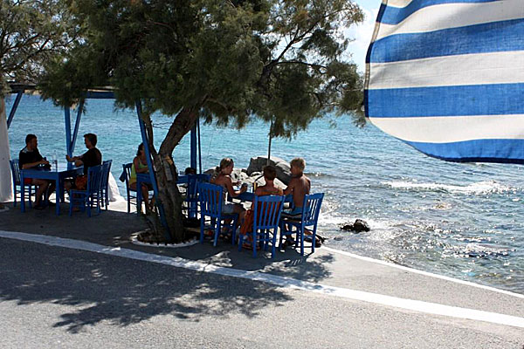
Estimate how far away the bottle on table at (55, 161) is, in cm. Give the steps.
Edge pixels: (54, 149), (56, 171)
Actual size ≈ 40.3 cm
Size in the image = sqrt((56 - 54)^2 + (171 - 149)^2) = 22 px
Focal length ≈ 640 px
Depth = focal length * actual size / size in the image = 640 * 40.3 / 22 = 1172.4 cm
